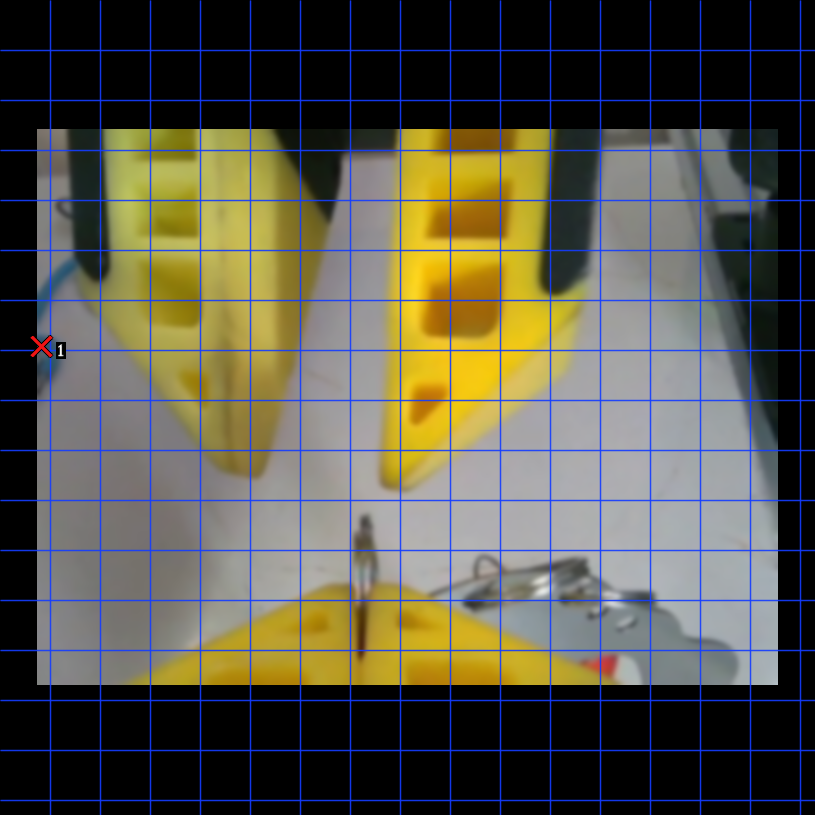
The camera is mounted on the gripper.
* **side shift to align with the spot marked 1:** Left: 225 millimeters
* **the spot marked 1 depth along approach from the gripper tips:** 370 millimeters
